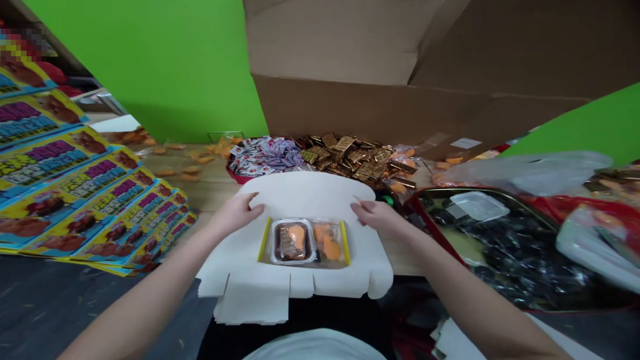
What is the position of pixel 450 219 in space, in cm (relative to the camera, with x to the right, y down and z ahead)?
(37.7, 15.3, 55.7)

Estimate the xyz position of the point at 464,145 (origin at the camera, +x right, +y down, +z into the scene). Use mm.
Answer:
(515, -167, 694)

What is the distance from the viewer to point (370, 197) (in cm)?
33.2

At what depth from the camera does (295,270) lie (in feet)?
1.259

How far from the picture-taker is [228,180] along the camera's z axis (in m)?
0.665

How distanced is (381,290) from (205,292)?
1.229ft

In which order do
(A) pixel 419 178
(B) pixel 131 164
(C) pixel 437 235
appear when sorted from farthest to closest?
(A) pixel 419 178, (C) pixel 437 235, (B) pixel 131 164

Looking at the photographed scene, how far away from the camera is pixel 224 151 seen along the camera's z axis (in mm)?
667

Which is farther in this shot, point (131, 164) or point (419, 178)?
point (419, 178)

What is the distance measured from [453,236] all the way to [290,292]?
486 mm

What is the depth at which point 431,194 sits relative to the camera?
1.216 meters

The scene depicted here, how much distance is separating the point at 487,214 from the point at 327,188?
1.596ft

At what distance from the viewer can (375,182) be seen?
0.654m

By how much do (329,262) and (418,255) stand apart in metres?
0.190

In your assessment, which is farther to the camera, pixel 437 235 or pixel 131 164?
pixel 437 235

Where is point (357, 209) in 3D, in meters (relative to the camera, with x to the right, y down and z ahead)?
(0.070, 0.076, 0.341)

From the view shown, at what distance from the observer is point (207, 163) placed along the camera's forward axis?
0.650 meters

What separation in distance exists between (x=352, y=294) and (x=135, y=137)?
108.3 centimetres

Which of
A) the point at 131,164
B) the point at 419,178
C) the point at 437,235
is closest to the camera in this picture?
the point at 131,164

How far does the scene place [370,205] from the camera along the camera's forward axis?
1.103ft

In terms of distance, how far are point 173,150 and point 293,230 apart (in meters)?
0.706

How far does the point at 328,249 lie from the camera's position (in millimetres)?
399
